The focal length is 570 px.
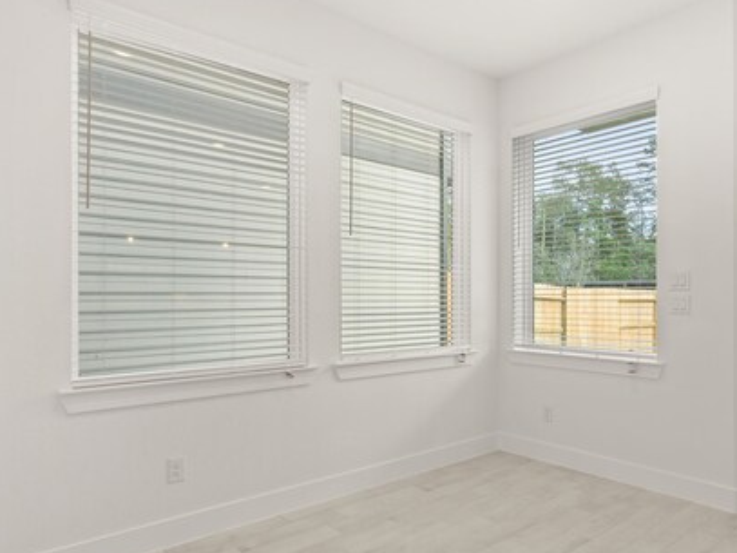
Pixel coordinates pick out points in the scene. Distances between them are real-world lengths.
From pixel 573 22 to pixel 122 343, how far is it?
3.35 meters

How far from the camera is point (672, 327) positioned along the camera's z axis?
3.46m

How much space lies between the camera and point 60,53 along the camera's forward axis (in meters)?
2.85

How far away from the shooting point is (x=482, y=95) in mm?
4630

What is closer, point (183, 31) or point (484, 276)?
point (183, 31)

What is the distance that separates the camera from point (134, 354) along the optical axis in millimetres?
3039

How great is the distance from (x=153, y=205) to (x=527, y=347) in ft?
9.60

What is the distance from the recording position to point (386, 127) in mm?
4081

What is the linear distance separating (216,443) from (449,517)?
4.55 ft

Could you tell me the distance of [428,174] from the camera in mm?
4345

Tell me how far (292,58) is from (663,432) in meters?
3.34

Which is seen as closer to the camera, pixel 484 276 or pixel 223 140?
pixel 223 140

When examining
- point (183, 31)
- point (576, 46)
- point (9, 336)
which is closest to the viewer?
point (9, 336)

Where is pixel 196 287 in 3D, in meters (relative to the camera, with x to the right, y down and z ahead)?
(-0.91, 0.06, 3.23)

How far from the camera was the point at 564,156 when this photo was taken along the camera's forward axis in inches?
168

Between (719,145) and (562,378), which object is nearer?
(719,145)

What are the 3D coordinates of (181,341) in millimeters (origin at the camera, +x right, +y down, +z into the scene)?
(-972, 351, 3183)

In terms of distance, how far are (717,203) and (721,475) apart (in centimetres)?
166

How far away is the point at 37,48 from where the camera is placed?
279 cm

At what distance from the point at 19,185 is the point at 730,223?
12.2 ft

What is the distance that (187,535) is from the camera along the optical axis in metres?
3.10

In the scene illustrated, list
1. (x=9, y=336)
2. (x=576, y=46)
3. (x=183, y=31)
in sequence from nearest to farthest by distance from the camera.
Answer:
(x=9, y=336)
(x=183, y=31)
(x=576, y=46)

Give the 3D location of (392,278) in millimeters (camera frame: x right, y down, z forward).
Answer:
(184, 15, 4096)
